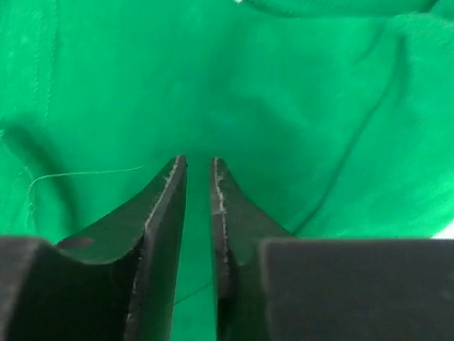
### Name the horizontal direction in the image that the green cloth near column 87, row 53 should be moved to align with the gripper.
Right

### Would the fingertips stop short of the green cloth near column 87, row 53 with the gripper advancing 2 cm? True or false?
True

